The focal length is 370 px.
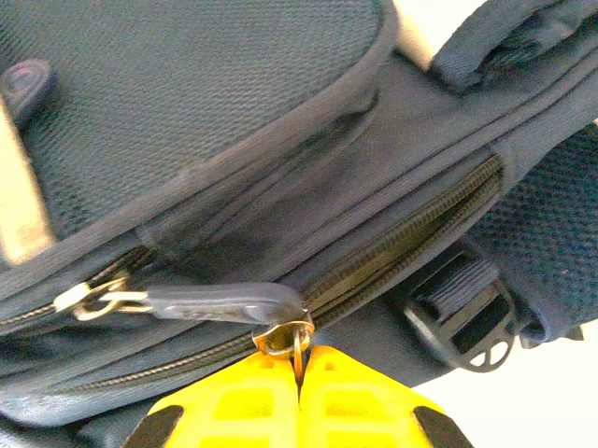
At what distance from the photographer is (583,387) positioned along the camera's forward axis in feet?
0.579

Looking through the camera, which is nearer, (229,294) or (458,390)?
(229,294)

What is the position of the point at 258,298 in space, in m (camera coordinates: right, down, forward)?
(-0.009, 0.015, 0.078)

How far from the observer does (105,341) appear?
97 millimetres

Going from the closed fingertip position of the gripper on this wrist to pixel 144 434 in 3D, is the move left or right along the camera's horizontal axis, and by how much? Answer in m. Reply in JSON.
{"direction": "left", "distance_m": 0.024}

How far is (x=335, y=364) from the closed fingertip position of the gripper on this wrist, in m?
0.016

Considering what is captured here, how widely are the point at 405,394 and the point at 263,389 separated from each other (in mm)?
27

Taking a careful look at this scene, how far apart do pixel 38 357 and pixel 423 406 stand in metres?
0.095

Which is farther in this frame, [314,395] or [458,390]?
[458,390]

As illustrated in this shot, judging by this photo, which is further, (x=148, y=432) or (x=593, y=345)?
(x=593, y=345)

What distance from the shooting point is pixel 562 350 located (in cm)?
18.1

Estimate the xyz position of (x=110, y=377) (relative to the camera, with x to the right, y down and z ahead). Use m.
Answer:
(-0.053, 0.042, 0.103)

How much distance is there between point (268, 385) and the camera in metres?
0.071

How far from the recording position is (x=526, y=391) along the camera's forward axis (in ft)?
0.594

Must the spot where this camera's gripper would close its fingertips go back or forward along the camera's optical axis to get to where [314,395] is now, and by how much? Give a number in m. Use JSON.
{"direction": "back", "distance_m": 0.026}

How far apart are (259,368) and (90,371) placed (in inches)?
2.13

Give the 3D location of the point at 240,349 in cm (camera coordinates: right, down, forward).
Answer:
(-1.7, 3.5, 10.4)

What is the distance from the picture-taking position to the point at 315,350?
8.8 cm

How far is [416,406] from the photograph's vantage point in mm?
63

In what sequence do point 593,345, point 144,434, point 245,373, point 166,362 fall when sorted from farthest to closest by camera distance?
point 593,345 → point 166,362 → point 245,373 → point 144,434

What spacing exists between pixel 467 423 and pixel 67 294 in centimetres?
19.0

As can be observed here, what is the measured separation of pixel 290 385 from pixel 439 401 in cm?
15.1

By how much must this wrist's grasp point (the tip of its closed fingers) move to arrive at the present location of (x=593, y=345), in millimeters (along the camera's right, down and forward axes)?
(144, 22, 86)

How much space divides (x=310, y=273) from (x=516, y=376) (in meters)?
0.147

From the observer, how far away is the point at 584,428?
173 mm

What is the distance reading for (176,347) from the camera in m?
0.103

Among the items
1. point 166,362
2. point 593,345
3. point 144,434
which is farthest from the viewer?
point 593,345
